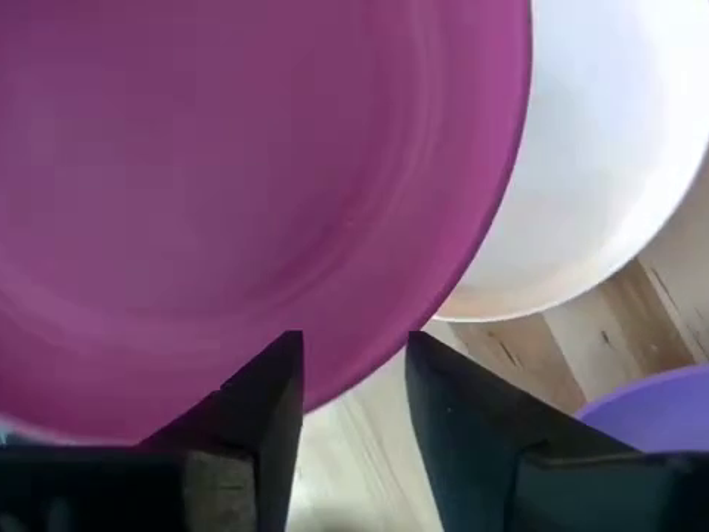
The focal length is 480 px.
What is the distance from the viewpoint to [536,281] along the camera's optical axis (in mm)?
220

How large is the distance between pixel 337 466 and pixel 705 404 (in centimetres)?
18.8

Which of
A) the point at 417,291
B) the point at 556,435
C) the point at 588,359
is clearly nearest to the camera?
the point at 556,435

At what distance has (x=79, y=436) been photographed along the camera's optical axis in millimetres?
118

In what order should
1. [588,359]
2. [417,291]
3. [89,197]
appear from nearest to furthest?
[417,291] → [89,197] → [588,359]

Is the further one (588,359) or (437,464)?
(588,359)

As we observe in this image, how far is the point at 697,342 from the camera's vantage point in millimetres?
200

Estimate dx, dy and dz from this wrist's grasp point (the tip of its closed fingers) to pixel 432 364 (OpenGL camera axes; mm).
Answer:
(12, 2, 22)

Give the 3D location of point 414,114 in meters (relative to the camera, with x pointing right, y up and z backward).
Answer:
(0.015, 0.040, -0.127)

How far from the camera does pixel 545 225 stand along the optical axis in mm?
222

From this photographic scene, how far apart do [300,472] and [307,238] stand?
0.217m

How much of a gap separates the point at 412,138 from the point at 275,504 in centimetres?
9.5

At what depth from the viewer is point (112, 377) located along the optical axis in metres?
0.130

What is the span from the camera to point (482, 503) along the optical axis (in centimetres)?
7.1

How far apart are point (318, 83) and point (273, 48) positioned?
0.016 meters

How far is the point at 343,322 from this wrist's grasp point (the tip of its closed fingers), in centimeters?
1.8

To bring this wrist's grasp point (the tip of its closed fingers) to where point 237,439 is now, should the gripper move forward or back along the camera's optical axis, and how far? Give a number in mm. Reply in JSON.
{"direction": "back", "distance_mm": 51}

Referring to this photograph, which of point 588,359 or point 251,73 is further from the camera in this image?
point 588,359

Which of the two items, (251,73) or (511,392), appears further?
(251,73)

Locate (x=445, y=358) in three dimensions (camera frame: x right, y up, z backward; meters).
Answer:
(0.017, -0.017, -0.090)

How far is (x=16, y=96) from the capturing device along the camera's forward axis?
13.0cm

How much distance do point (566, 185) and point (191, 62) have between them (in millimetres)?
164

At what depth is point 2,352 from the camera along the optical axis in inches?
5.04

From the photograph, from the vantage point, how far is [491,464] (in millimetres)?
68

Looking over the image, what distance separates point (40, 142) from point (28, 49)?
0.083 feet

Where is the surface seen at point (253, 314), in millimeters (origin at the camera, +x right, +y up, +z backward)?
(-31, -14, -142)

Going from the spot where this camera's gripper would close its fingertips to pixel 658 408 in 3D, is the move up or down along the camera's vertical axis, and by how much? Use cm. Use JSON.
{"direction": "down", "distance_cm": 3.7}
